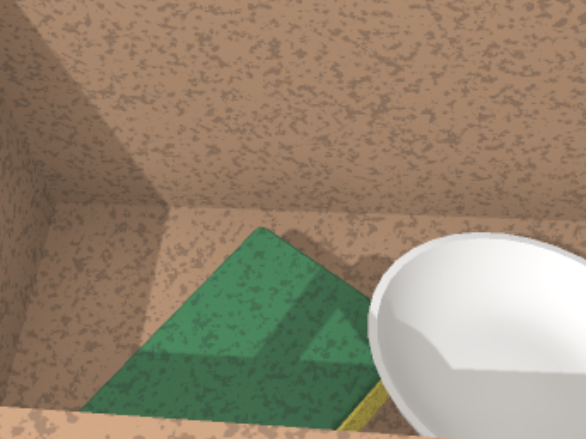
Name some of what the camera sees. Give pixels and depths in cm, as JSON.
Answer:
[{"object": "bowl", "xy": [525, 349], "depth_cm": 45.3}]

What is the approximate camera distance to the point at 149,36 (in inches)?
16.81

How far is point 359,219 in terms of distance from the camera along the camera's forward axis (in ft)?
1.646

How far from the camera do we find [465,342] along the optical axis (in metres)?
0.449

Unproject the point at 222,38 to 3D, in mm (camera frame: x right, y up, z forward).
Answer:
(-23, 60, 423)

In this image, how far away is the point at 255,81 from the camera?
44.0cm

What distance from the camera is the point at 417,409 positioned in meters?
0.418

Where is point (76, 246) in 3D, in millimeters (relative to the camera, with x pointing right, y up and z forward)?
(-86, -11, 512)

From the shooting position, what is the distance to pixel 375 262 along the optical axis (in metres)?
0.490

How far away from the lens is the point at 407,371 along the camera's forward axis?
1.412 feet

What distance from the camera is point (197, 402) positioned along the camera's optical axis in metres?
0.440
